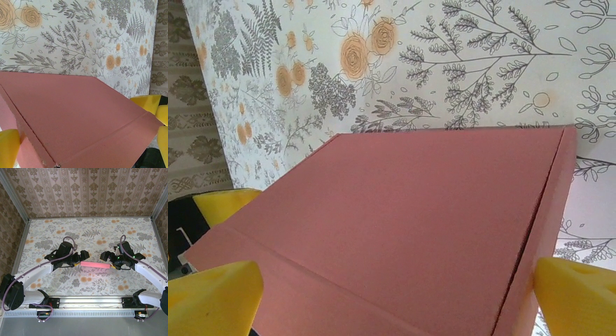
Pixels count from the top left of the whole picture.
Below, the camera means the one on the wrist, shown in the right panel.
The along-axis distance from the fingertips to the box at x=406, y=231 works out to 2.8 cm.
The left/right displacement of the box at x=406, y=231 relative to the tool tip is 0.5 cm right.
